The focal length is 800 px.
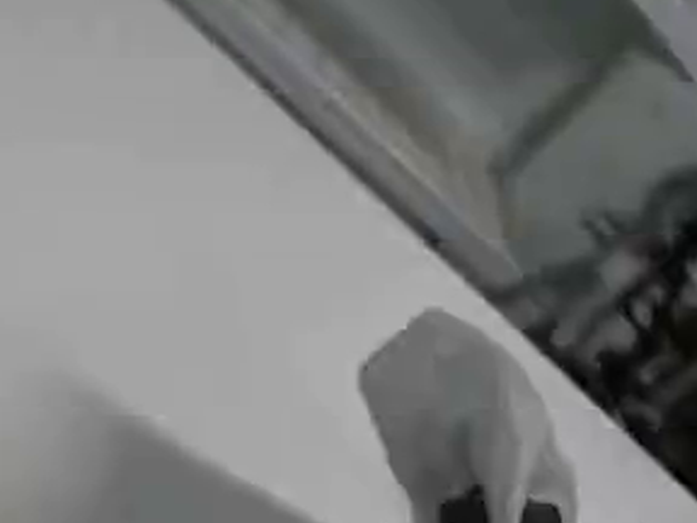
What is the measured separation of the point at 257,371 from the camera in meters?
0.364

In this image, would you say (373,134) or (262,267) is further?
(373,134)

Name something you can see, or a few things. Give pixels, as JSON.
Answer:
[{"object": "shirt", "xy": [458, 434]}]

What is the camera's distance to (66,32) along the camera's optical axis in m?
0.453

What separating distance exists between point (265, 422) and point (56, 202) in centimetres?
12.4

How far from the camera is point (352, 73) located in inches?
43.65

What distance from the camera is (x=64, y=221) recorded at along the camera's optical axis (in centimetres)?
34.0

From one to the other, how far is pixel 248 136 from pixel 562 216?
644 millimetres

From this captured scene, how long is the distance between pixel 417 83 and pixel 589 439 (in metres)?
0.812

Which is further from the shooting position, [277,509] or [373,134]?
[373,134]

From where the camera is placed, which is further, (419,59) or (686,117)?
(419,59)

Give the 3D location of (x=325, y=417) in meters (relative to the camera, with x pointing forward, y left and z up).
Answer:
(0.380, 0.010, -0.074)

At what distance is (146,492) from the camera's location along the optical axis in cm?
27.1

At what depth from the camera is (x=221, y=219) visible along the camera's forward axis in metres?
0.437

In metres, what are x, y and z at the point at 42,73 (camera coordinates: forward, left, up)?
(0.407, 0.144, 0.088)

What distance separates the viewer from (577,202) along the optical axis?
3.520ft

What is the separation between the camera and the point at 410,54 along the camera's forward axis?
130.2 cm

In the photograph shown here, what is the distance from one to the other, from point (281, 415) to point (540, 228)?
0.806 meters
